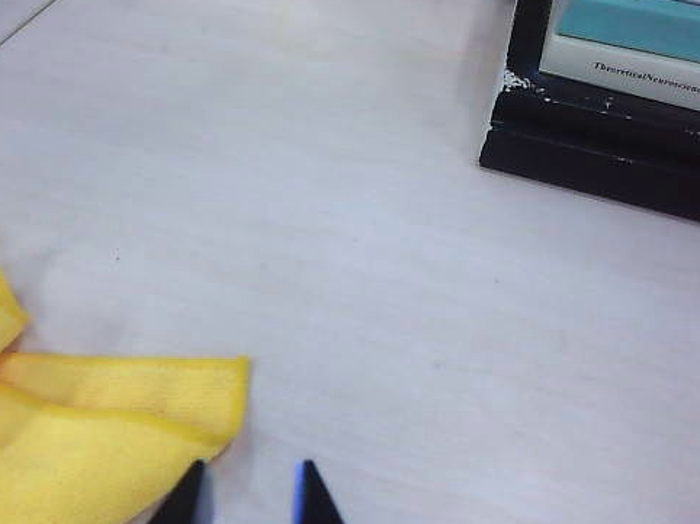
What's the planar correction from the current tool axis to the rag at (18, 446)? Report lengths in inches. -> Left: 3.9 in / down: 4.5 in
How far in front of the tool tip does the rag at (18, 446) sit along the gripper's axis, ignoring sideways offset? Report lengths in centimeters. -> 9.5 cm
